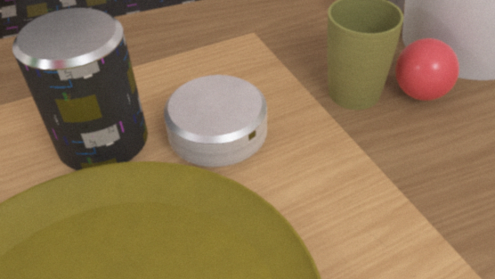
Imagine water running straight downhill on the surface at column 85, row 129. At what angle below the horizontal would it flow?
Around 90 degrees
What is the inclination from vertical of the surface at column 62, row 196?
Around 56 degrees
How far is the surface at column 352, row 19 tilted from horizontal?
Around 87 degrees
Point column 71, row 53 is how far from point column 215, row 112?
Around 12 cm
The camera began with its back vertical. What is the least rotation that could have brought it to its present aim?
Around 45 degrees
